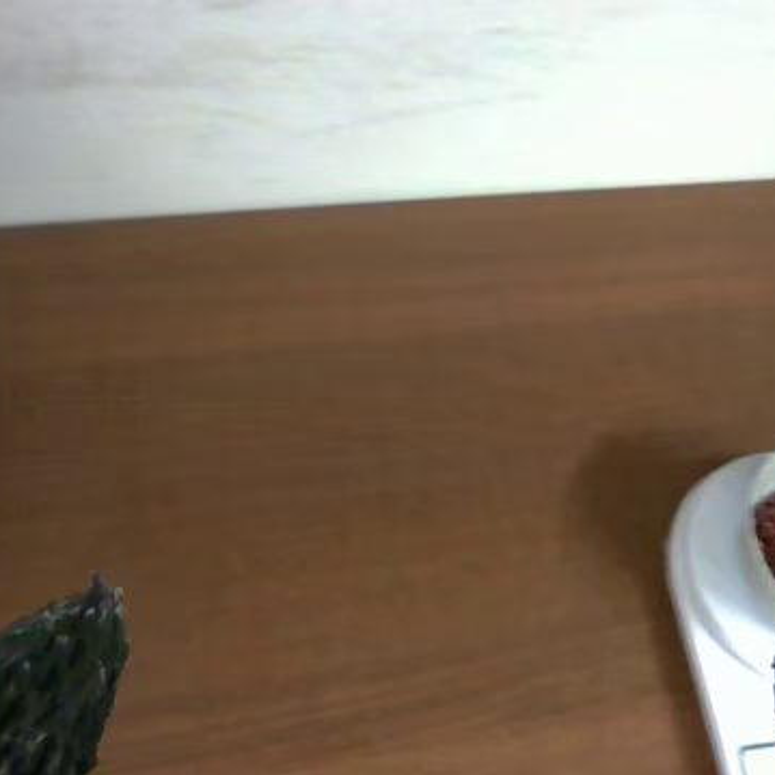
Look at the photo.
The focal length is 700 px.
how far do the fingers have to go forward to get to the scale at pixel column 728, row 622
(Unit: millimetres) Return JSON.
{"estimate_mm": 214}
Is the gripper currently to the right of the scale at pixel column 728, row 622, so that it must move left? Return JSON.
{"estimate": false}
